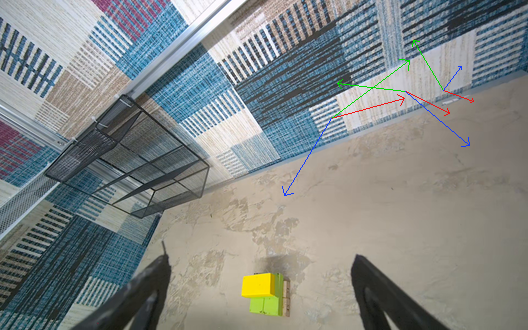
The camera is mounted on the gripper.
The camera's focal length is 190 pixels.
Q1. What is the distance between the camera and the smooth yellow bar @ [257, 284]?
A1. ~325 mm

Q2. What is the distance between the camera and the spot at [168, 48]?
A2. ~383 mm

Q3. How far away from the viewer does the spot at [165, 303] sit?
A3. ~496 mm

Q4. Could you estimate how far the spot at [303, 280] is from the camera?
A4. ~345 mm

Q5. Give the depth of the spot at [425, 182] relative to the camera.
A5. ~332 mm

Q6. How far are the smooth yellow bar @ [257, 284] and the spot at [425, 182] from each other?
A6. ~343 mm

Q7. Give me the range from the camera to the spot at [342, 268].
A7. ~324 mm

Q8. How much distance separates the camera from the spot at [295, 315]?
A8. ~319 mm

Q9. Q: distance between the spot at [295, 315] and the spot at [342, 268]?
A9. ~110 mm

